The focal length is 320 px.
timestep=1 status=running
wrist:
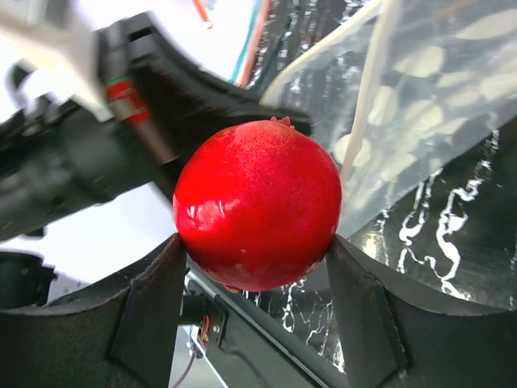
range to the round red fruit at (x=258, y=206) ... 4.4 inches.
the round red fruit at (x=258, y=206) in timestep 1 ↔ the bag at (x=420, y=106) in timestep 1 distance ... 12.5 inches.
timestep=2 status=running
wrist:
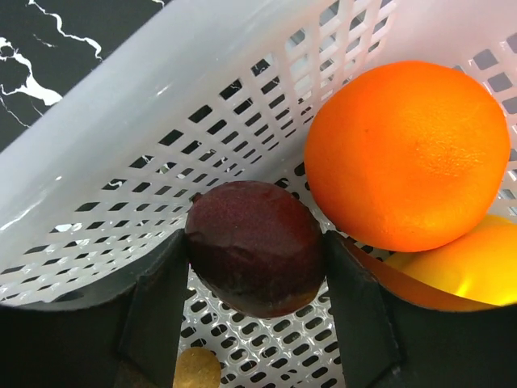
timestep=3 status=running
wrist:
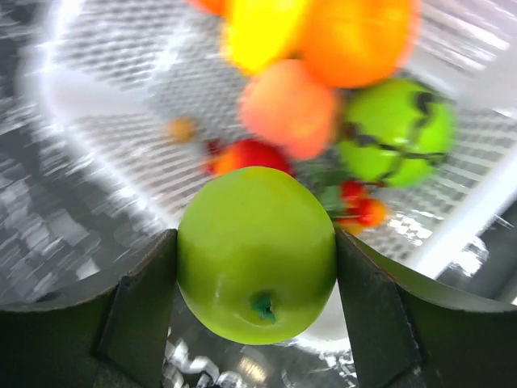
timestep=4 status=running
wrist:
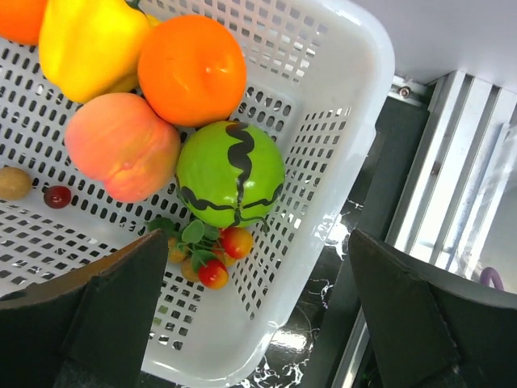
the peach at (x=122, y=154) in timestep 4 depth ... 8.3 inches.
